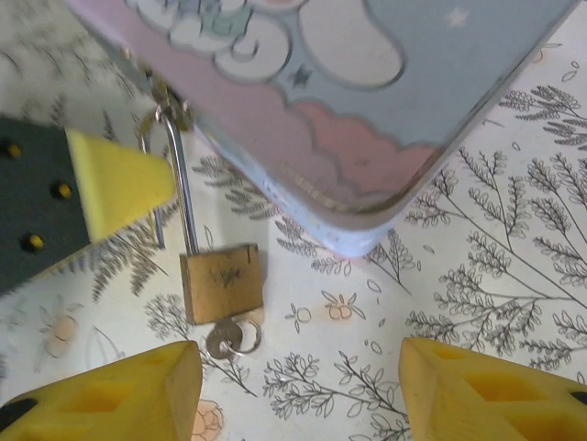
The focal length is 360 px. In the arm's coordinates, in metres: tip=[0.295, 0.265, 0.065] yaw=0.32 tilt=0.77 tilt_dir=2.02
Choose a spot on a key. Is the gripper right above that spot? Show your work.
Key: at (228, 337)
Where the gripper would land: (316, 350)
Gap right in the picture ~ -0.035 m
Gap up in the picture ~ 0.005 m
Picture right, in the arm's axes = (cos(yaw), sin(yaw)) = (cos(0.32), sin(0.32)) = (0.949, 0.315)
Picture up, in the arm's axes = (-sin(yaw), cos(yaw)) = (-0.315, 0.949)
Move = gap right * picture right + gap up * picture up = -0.035 * (0.949, 0.315) + 0.005 * (-0.315, 0.949) = (-0.035, -0.006) m
New position = tip + move = (0.295, 0.265) + (-0.035, -0.006) = (0.260, 0.259) m
Distance to move = sqrt((-0.035)**2 + (-0.006)**2) = 0.036 m
Lined up (within 0.02 m)? 0.036 >= 0.02, so no
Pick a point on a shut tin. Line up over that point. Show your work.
Shut tin: at (385, 84)
Where the gripper would land: (316, 350)
Gap right in the picture ~ 0.025 m
Gap up in the picture ~ 0.062 m
Picture right, in the arm's axes = (cos(yaw), sin(yaw)) = (cos(0.32), sin(0.32)) = (0.949, 0.315)
Picture up, in the arm's axes = (-sin(yaw), cos(yaw)) = (-0.315, 0.949)
Move = gap right * picture right + gap up * picture up = 0.025 * (0.949, 0.315) + 0.062 * (-0.315, 0.949) = (0.004, 0.067) m
New position = tip + move = (0.295, 0.265) + (0.004, 0.067) = (0.299, 0.332) m
Distance to move = sqrt(0.004**2 + 0.067**2) = 0.067 m
Lined up before the move (within 0.02 m)? 0.067 >= 0.02, so no
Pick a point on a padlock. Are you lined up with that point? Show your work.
Padlock: at (220, 280)
Where the gripper would land: (316, 350)
Gap right in the picture ~ -0.033 m
Gap up in the picture ~ 0.026 m
Picture right, in the arm's axes = (cos(yaw), sin(yaw)) = (cos(0.32), sin(0.32)) = (0.949, 0.315)
Picture up, in the arm's axes = (-sin(yaw), cos(yaw)) = (-0.315, 0.949)
Move = gap right * picture right + gap up * picture up = -0.033 * (0.949, 0.315) + 0.026 * (-0.315, 0.949) = (-0.040, 0.014) m
New position = tip + move = (0.295, 0.265) + (-0.040, 0.014) = (0.255, 0.279) m
Distance to move = sqrt((-0.040)**2 + 0.014**2) = 0.042 m
Lined up (within 0.02 m)? 0.042 >= 0.02, so no
